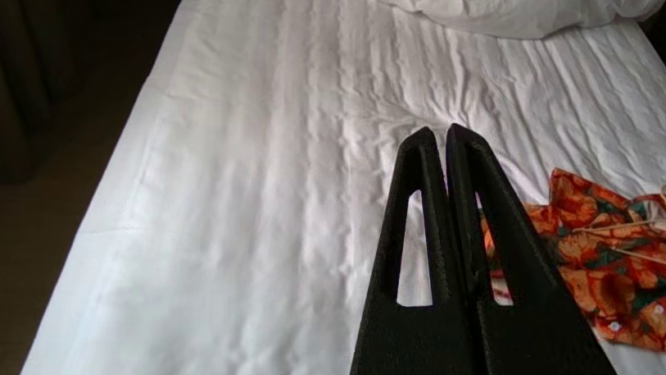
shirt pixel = (x=631, y=284)
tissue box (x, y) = not in the image
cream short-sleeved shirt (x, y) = not visible
